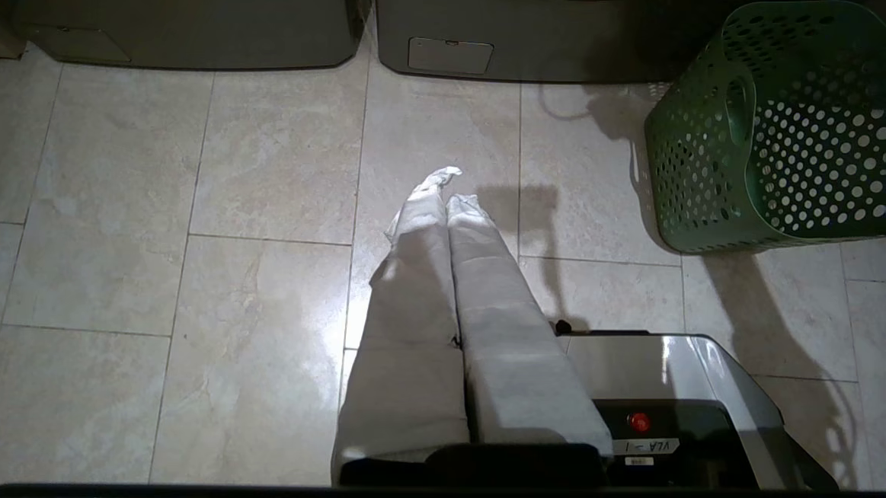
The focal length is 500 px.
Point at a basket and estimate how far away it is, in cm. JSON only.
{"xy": [772, 125], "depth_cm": 100.2}
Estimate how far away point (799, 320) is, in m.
0.995
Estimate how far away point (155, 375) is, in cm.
97.3
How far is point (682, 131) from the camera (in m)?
0.901
